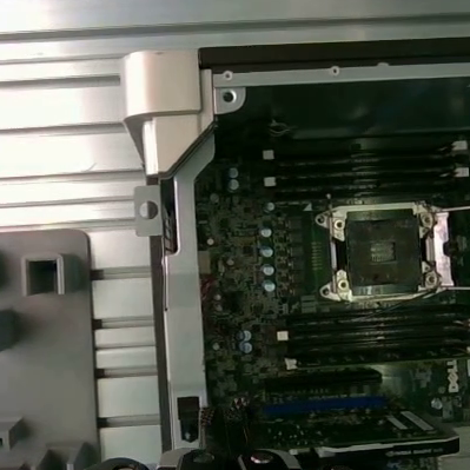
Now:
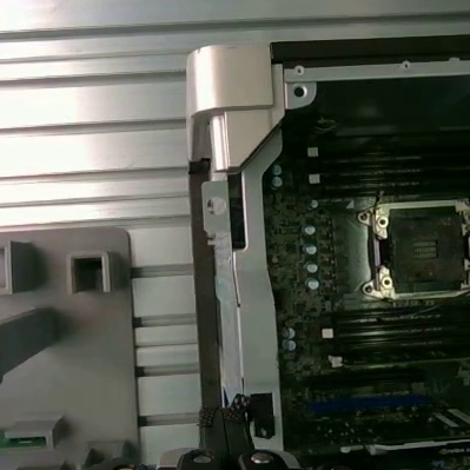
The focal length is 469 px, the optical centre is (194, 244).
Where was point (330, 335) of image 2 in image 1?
[285, 337]
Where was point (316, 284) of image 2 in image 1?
[272, 286]
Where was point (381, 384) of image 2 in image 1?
[337, 386]
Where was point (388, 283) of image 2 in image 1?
[344, 285]
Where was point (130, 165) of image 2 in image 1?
[94, 168]
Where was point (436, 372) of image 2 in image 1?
[393, 375]
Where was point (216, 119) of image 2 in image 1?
[147, 124]
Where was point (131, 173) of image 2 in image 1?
[95, 176]
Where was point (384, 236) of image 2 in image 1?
[341, 238]
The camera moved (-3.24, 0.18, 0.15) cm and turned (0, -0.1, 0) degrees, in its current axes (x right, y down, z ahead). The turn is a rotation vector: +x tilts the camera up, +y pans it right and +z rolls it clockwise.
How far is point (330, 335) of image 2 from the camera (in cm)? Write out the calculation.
In image 1: (285, 337)
Lens distortion: small
Corrected for the turn = (285, 337) rotated by (0, 0.1, 0) degrees = (286, 337)
Shift in x = 286 - 330 = -44 px
Pixels from centre = 286 - 194 = 92 px
Depth = (focal length * move right - pixels from centre * move ahead) / shift = (469 * (-3.24) - 92 * 0.15) / (-44) = (-1519.56 - 13.8) / (-44) = -1533.36 / (-44) = 34.8 cm
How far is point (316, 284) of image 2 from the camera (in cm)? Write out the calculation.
In image 1: (272, 286)
Lens distortion: small
Corrected for the turn = (272, 286) rotated by (0, 0.1, 0) degrees = (273, 286)
Shift in x = 273 - 316 = -43 px
Pixels from centre = 273 - 194 = 79 px
Depth = (focal length * move right - pixels from centre * move ahead) / shift = (469 * (-3.24) - 79 * 0.15) / (-43) = (-1519.56 - 11.85) / (-43) = -1531.41 / (-43) = 35.6 cm
